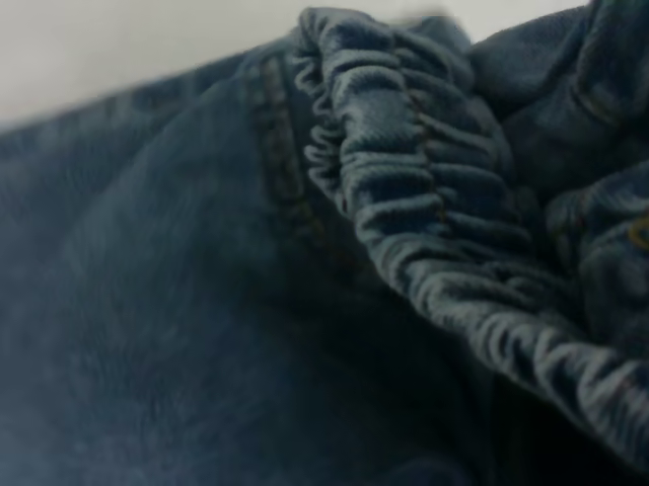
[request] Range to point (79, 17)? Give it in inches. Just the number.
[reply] 9.6
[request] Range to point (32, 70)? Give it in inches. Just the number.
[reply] 9.2
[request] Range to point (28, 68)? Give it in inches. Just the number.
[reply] 9.2
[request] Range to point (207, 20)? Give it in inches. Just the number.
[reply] 10.1
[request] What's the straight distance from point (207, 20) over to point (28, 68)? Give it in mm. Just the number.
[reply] 71
